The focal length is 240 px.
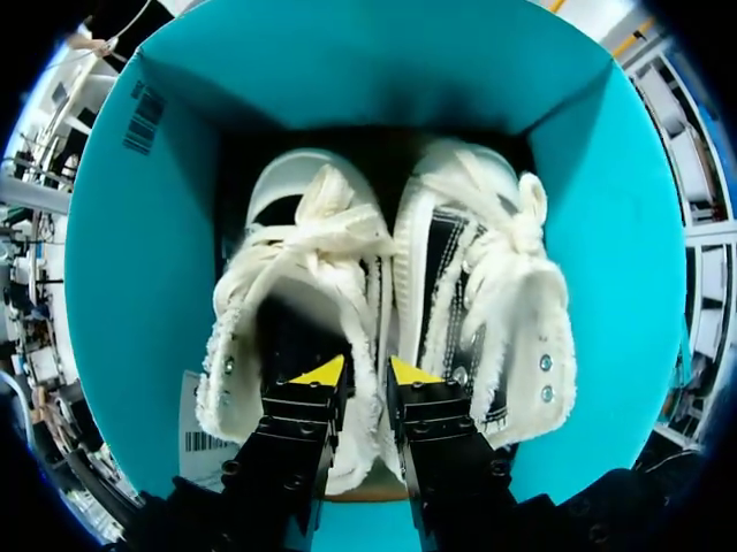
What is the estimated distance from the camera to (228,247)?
0.165 meters

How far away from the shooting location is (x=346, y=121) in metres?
0.171

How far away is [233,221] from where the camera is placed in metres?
0.171

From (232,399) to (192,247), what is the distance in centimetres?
9.4

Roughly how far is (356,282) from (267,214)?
6.7 centimetres

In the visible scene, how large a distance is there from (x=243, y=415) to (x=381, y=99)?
219 mm

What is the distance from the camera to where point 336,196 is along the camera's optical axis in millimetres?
116

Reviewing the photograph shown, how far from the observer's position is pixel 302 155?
133mm

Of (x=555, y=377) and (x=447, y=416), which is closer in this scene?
(x=447, y=416)

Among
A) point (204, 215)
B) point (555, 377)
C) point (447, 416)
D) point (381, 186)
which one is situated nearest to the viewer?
point (447, 416)

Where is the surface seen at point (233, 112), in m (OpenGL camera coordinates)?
(-0.102, 0.121, -0.133)

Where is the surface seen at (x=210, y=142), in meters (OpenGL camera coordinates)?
(-0.119, 0.099, -0.136)

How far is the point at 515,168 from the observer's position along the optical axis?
17.8 cm

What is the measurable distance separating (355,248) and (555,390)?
0.132 metres

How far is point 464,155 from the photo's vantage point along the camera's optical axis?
12.0cm

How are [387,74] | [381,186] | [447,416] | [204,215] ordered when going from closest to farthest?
[447,416]
[387,74]
[204,215]
[381,186]

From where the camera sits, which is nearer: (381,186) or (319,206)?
(319,206)

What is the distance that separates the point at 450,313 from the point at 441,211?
52 millimetres

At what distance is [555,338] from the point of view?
3.82 inches

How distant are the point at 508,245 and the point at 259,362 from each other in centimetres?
14.2

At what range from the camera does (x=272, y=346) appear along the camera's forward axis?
123mm

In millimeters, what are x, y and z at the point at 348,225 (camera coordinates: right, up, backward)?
(-8, 20, -103)

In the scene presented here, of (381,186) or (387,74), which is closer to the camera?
(387,74)
